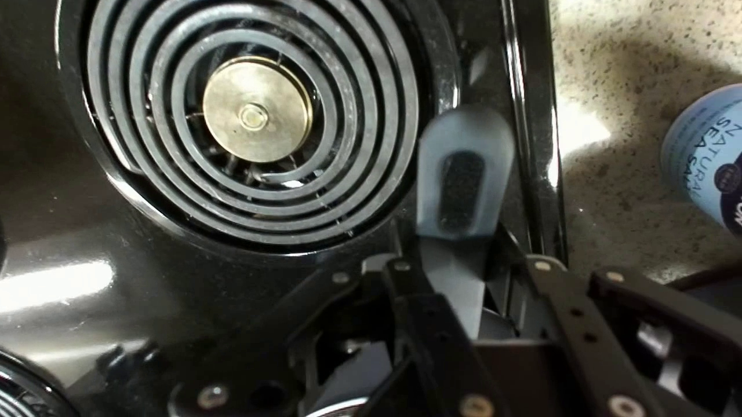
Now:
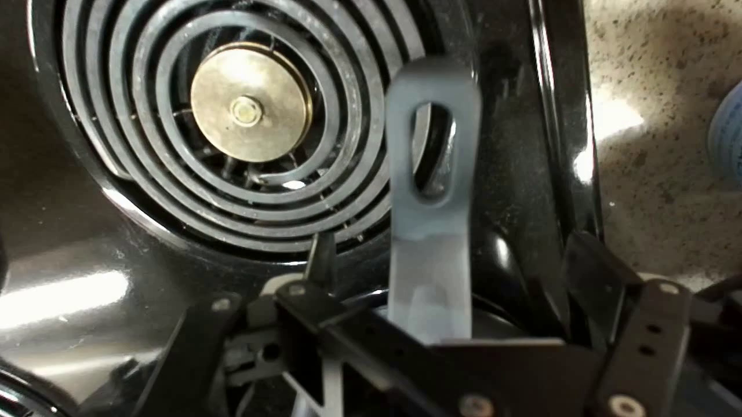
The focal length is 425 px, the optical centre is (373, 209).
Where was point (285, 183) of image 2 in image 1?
[284, 182]
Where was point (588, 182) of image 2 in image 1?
[553, 189]
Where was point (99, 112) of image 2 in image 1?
[117, 112]
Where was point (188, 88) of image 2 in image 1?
[199, 94]
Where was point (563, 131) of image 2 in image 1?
[532, 145]
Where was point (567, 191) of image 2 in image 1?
[535, 198]
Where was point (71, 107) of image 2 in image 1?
[90, 106]
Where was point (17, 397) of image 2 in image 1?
[14, 377]
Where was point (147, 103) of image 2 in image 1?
[162, 106]
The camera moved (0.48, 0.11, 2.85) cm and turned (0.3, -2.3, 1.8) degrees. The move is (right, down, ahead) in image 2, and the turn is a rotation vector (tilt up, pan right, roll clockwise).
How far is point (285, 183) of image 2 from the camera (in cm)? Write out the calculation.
In image 1: (284, 182)
Lens distortion: small
Without the rotation = (284, 182) rotated by (-0.3, 2.3, -1.8) degrees = (301, 187)
Disparity in x = 301 − 285 = 16 px
Pixels from centre = 301 − 373 = -72 px
Depth = (focal length × move right − pixels from centre × move ahead) / disparity = (425 × 0.48 − (-72) × 2.85) / 16 = (204 − (-205.2)) / 16 = 409.2 / 16 = 25.6 cm
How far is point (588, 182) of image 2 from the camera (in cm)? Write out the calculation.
In image 1: (553, 189)
Lens distortion: small
Without the rotation = (553, 189) rotated by (-0.3, 2.3, -1.8) degrees = (573, 185)
Disparity in x = 573 − 588 = -15 px
Pixels from centre = 573 − 373 = 200 px
Depth = (focal length × move right − pixels from centre × move ahead) / disparity = (425 × 0.48 − 200 × 2.85) / (-15) = (204 − 570) / (-15) = -366 / (-15) = 24.4 cm
